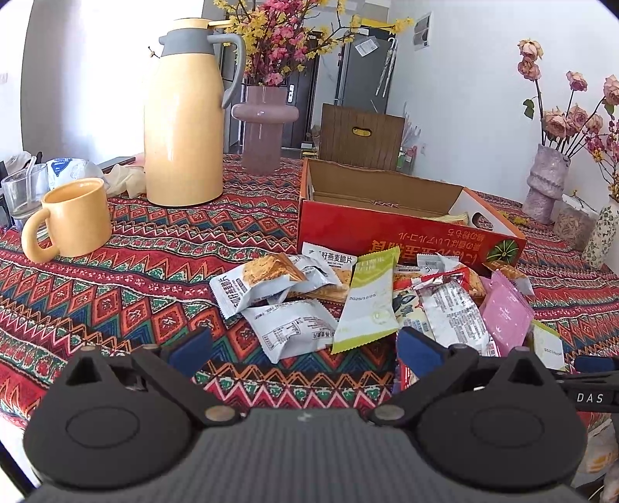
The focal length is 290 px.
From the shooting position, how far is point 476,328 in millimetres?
190

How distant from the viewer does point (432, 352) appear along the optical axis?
4.05 inches

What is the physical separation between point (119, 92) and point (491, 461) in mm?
3413

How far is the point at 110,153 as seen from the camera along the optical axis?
251.5 cm

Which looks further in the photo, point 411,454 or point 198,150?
point 198,150

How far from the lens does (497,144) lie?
1.083m

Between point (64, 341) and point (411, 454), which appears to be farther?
point (64, 341)

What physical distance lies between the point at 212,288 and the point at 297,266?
0.269 feet

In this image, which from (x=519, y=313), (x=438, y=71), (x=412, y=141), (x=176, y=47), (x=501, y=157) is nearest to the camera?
(x=519, y=313)

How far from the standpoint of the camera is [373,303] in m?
0.231

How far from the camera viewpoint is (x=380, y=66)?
2577mm

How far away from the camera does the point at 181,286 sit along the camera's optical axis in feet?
0.881

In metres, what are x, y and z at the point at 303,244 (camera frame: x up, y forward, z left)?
(0.015, 0.330, 0.002)

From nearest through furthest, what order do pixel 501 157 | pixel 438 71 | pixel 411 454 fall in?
pixel 411 454 → pixel 501 157 → pixel 438 71

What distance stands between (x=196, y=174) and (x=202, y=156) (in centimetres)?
3.0

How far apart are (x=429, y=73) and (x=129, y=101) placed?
2817 millimetres

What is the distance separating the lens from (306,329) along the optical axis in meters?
0.217

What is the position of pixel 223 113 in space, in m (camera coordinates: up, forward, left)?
(0.233, 0.412, 0.132)

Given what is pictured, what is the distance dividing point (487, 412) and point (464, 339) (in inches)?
6.24

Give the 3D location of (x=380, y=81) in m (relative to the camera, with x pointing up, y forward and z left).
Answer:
(1.939, 2.675, -0.814)

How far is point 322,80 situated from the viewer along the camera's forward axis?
4.090 m

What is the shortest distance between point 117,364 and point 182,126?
39.1 centimetres
